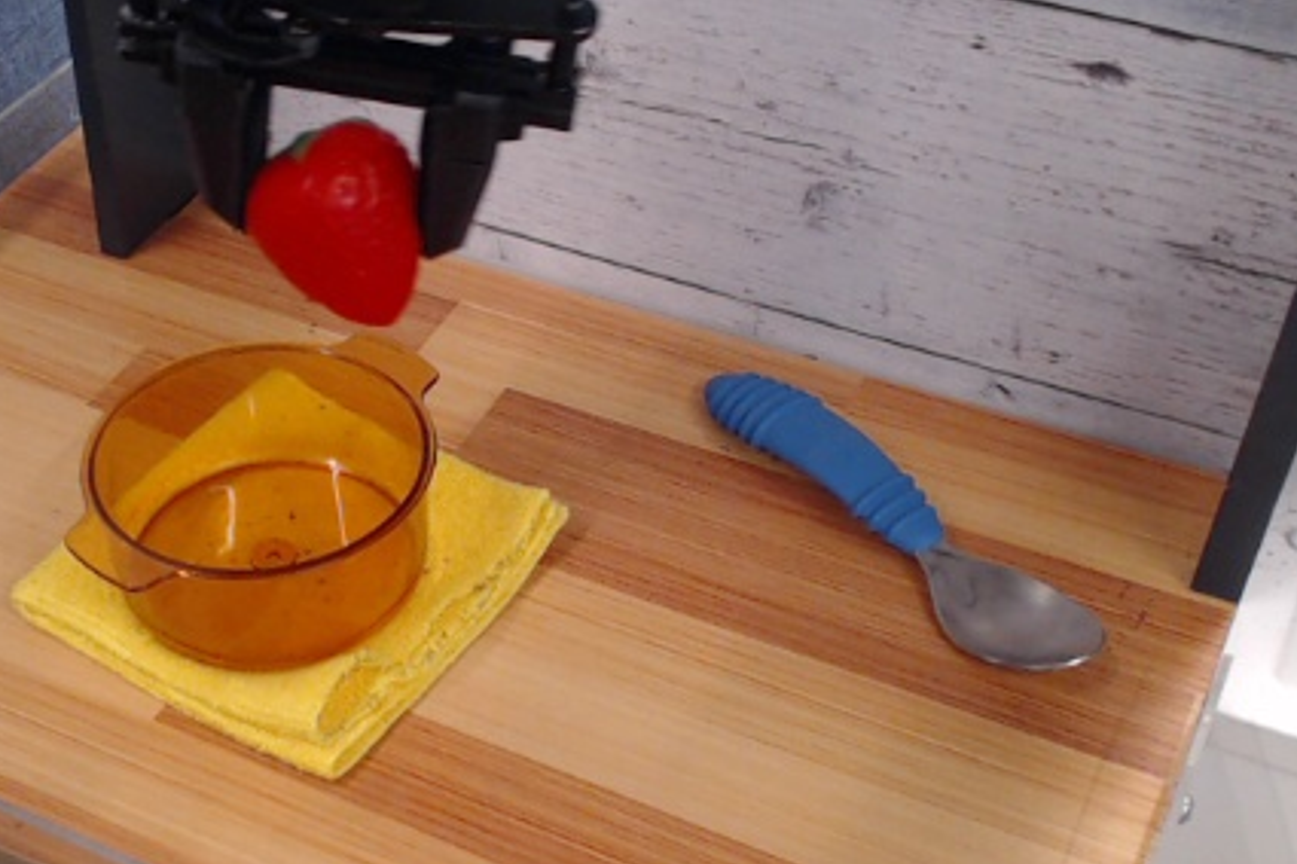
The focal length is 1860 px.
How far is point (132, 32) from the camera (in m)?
0.40
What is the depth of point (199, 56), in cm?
39.3
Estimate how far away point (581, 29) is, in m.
0.39
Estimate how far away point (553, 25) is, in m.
0.39
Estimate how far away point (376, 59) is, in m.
0.40
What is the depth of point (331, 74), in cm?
40.3
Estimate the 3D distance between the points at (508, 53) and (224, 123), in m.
0.06
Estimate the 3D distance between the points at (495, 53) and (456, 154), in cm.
2.3
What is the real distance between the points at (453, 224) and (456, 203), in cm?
0.7
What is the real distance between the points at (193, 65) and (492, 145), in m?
0.07
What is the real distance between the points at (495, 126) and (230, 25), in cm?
6.1
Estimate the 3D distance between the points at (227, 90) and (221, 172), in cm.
2.5
